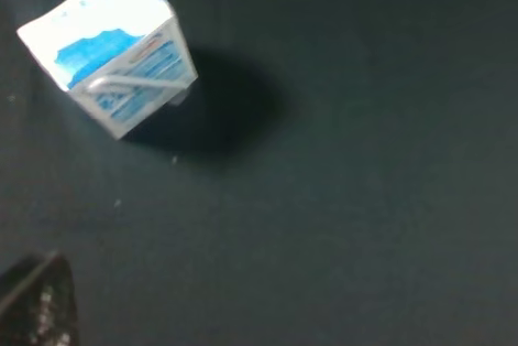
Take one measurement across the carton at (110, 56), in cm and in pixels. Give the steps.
True size ≈ 6.4 cm
Endpoints: (63, 89), (174, 14)
Size in pixels = √((174 - 63)² + (89 - 14)²) = 134 px
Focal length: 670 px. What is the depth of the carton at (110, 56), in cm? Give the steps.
Depth = focal length · true size / size in pixels = 670 · 6.4 / 134 = 32.0 cm
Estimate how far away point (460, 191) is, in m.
0.43
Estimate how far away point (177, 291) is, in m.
0.40
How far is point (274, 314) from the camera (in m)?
0.40
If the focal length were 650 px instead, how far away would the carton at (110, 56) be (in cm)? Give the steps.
Depth = focal length · true size / size in pixels = 650 · 6.4 / 134 = 31.0 cm
